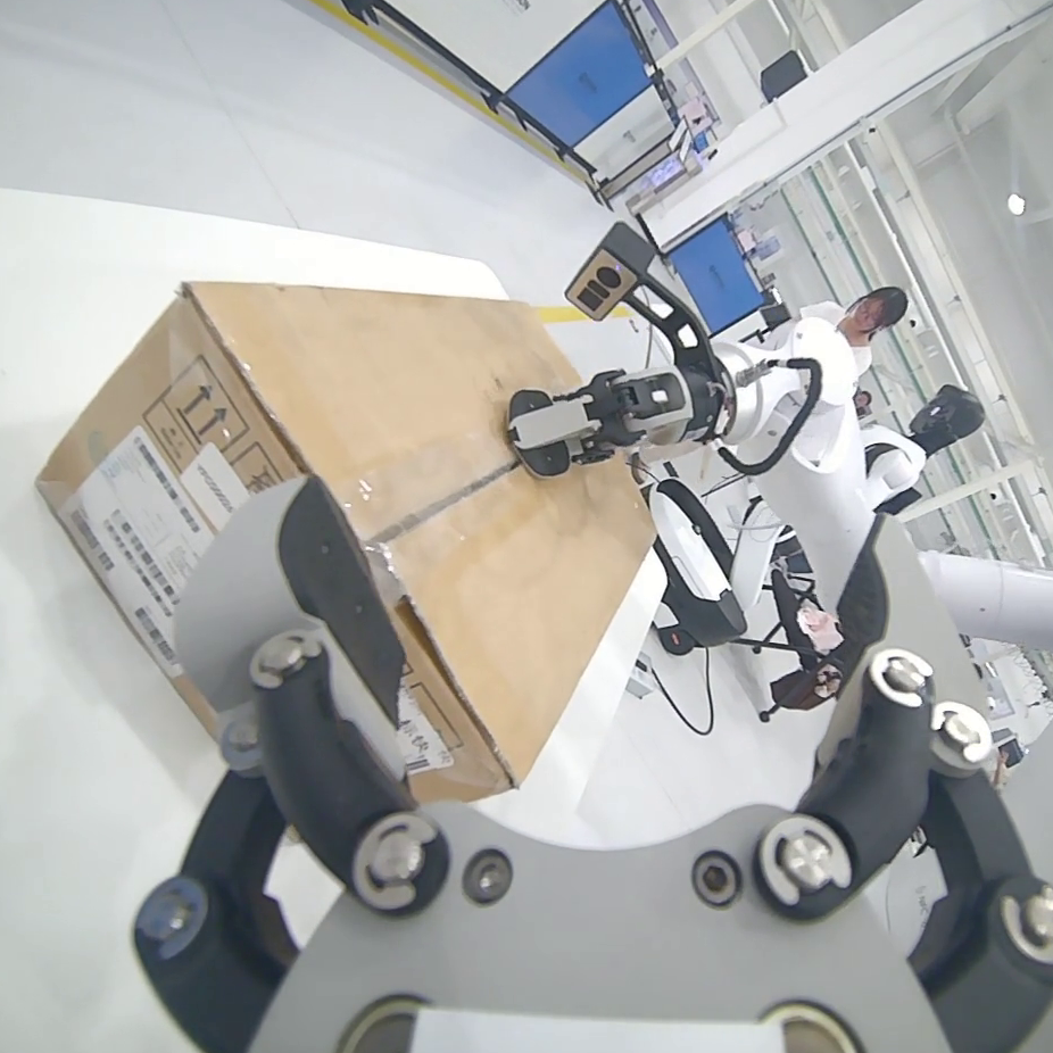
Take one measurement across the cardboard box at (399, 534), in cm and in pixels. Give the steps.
Physical size ≈ 26.8 cm
Endpoints: (111, 379), (599, 641)
Apparent size = √((599 - 111)² + (641 - 379)²) = 554 px
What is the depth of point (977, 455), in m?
5.537
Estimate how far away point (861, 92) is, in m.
4.894
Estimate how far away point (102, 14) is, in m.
1.191
